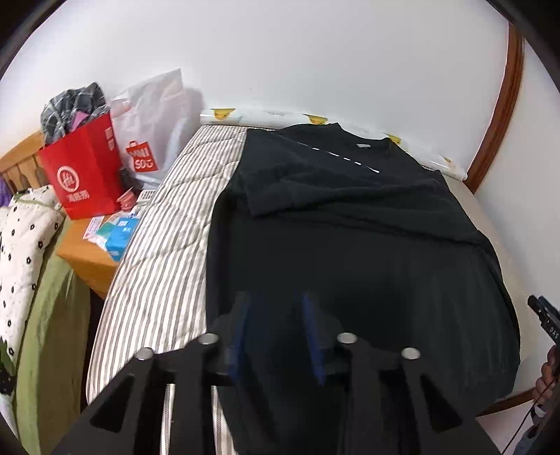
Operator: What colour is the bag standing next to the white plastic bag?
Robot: The bag is red.
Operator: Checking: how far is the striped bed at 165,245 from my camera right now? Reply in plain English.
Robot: The camera's distance to the striped bed at 165,245 comes out to 23.3 cm.
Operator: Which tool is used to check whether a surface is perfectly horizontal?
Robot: A spirit level is used to check whether a surface is horizontal.
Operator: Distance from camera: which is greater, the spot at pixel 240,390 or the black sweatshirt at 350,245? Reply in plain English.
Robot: Of the spot at pixel 240,390 and the black sweatshirt at 350,245, the one sitting further away is the black sweatshirt at 350,245.
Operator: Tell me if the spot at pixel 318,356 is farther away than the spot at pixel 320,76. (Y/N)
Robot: N
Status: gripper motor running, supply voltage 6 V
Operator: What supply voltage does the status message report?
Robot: The reported supply voltage is 6 V.
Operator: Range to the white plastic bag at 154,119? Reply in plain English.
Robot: The white plastic bag at 154,119 sits 38.1 cm from the camera.
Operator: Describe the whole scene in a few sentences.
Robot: A large dark garment is spread out on a bed with a striped cover, against a pale wall. To the left, a red bag, a white plastic bag and some small items sit on a wooden surface. Dark gripper parts reach in from the bottom, and part of a person's hand shows at the right edge.
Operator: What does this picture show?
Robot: It shows a dark garment laid out on a striped bed, with dark gripper fingers in the foreground and bags on a wooden surface to the left.
